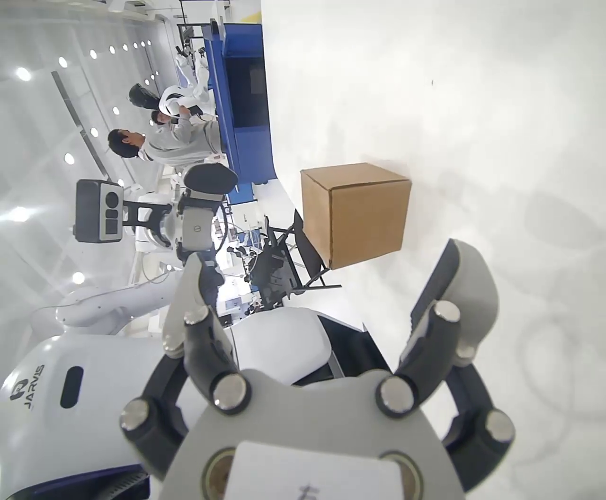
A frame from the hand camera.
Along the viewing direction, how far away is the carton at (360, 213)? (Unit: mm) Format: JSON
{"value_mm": 201}

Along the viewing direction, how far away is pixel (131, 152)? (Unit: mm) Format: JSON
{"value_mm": 1494}

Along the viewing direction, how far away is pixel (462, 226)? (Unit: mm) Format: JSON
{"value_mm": 169}

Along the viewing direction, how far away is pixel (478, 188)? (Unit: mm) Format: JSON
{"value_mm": 152}

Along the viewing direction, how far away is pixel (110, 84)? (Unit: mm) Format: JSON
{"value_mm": 4718}

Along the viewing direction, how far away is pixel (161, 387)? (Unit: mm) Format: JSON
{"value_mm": 66}

